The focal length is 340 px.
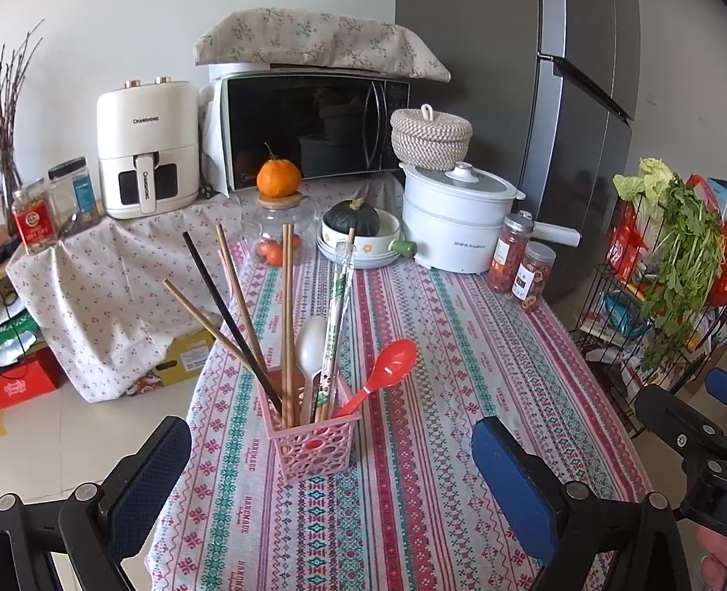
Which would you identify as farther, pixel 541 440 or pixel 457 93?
pixel 457 93

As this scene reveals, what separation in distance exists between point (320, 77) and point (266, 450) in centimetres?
69.8

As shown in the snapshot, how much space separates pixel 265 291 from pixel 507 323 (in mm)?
426

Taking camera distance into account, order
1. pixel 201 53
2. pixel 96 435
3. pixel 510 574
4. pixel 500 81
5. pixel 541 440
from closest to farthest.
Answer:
pixel 510 574, pixel 541 440, pixel 201 53, pixel 96 435, pixel 500 81

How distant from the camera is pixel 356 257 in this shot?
613mm

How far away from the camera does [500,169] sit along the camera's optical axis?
2.633ft

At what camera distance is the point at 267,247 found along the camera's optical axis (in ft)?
2.049

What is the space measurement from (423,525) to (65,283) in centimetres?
77.3

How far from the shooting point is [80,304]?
535 mm

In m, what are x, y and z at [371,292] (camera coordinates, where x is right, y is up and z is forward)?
(0.013, 0.005, 0.588)

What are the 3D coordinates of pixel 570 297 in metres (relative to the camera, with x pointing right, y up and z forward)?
(0.909, 0.008, 1.274)

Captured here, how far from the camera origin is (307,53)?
543mm

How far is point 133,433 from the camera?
1.972ft

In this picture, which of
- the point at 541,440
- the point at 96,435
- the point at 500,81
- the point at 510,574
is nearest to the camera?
the point at 510,574

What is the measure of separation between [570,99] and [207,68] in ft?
3.117

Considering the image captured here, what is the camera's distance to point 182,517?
0.236 meters

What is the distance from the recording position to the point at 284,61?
0.526 meters

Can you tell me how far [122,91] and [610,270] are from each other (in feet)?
3.417

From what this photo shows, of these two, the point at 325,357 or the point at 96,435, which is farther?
the point at 96,435

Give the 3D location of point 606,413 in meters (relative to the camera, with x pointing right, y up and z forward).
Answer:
(0.366, -0.162, 0.378)

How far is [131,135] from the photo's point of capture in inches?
19.49

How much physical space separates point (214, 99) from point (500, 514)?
32.64 inches
